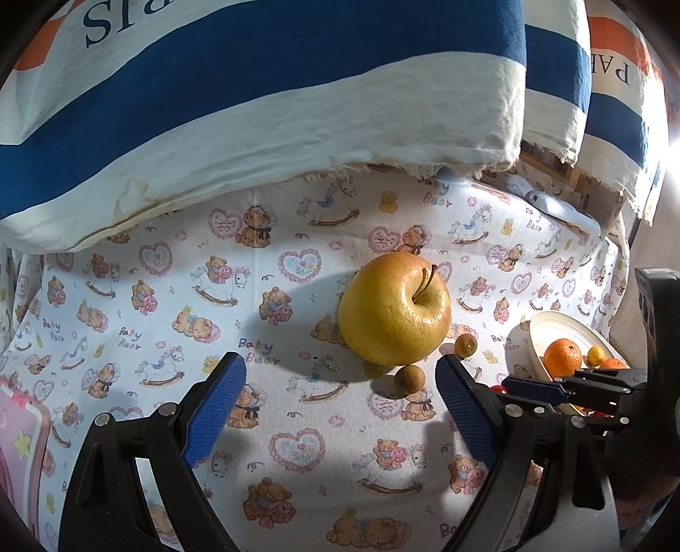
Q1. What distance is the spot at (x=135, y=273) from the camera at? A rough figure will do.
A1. 186 millimetres

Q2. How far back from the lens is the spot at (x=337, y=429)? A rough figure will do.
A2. 159 millimetres

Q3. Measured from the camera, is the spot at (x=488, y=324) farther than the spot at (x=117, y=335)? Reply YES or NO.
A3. YES

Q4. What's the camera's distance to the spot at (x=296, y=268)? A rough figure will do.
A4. 221 millimetres

